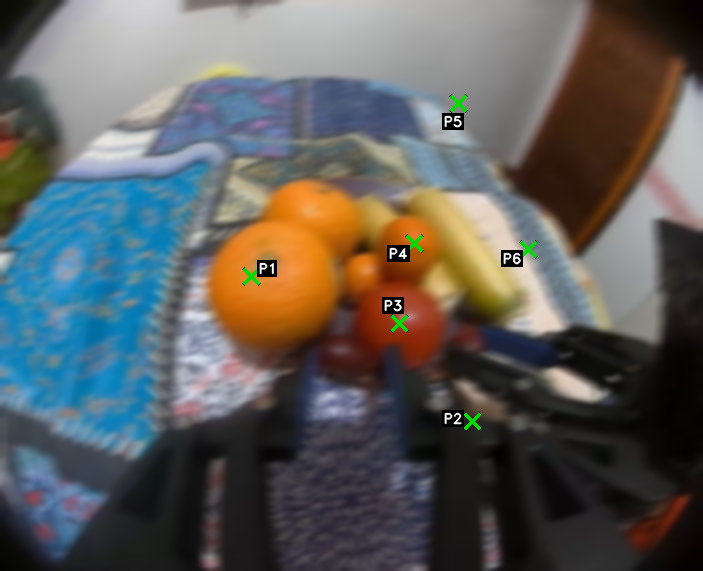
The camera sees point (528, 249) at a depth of 27 centimeters.
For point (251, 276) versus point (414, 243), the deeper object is point (414, 243).
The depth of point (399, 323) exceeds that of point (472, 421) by 6 centimeters.
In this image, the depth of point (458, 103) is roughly 125 centimeters.
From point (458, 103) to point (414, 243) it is 164 centimeters.
